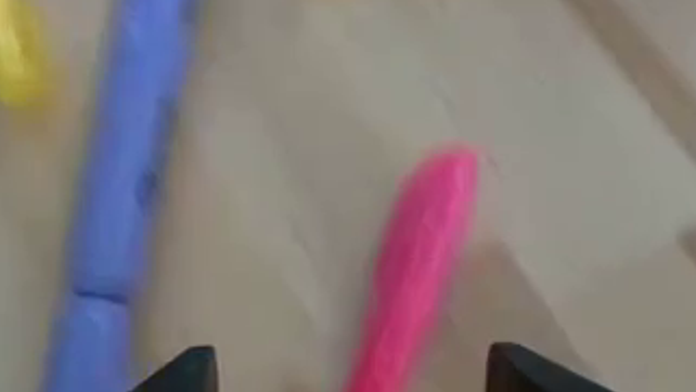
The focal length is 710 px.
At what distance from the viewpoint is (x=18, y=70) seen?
166mm

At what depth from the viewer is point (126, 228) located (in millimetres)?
148

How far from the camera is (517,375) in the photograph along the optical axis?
0.09m

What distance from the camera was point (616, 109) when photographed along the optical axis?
16.6 centimetres

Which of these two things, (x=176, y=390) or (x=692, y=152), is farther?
(x=692, y=152)

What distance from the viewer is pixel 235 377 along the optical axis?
154 millimetres

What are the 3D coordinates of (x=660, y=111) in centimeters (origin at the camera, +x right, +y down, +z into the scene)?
(7.0, -1.9, 16.5)

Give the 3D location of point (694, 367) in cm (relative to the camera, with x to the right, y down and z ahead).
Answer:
(7.2, 3.6, 14.9)

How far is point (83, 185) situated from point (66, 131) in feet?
0.09

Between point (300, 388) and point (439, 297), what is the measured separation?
36 millimetres

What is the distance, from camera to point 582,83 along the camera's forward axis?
0.17 metres

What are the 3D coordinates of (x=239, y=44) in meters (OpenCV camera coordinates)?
(-0.027, -0.037, 0.176)

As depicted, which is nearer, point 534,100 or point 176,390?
point 176,390

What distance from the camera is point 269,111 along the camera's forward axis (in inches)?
6.71

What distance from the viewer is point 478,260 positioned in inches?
6.22

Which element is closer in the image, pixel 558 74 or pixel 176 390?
pixel 176 390

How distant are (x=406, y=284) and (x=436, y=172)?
0.03 meters

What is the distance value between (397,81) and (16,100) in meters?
0.09

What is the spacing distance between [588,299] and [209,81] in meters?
0.10

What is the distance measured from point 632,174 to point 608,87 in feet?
0.07

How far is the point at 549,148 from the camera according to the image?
0.538 ft
